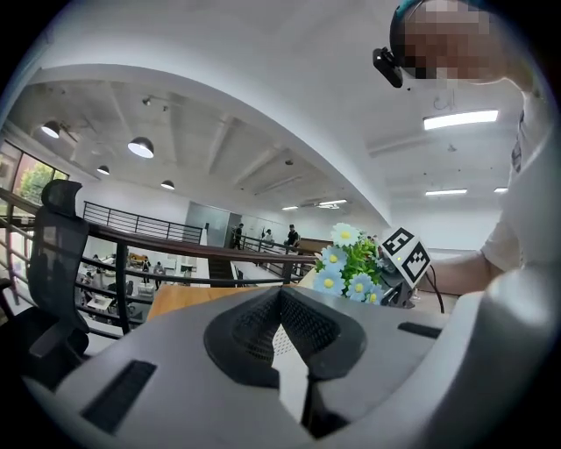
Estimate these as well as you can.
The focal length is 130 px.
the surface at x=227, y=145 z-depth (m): 3.8
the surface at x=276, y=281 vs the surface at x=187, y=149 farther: surface at x=187, y=149
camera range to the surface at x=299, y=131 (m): 1.3
